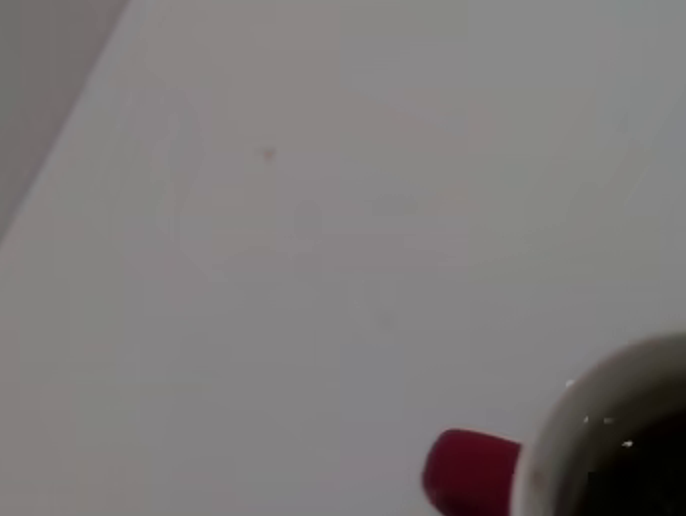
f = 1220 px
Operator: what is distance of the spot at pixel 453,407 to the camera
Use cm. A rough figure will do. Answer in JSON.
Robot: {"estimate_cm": 38}
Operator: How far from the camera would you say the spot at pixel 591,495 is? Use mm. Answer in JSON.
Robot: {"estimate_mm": 307}
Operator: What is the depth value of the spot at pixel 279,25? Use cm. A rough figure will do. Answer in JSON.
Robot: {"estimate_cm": 51}
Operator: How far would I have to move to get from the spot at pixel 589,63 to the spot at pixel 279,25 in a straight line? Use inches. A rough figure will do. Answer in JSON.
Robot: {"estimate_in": 6}
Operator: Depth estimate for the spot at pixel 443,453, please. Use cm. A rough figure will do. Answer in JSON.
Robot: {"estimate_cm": 32}
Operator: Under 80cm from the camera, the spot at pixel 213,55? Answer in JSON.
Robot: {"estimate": true}
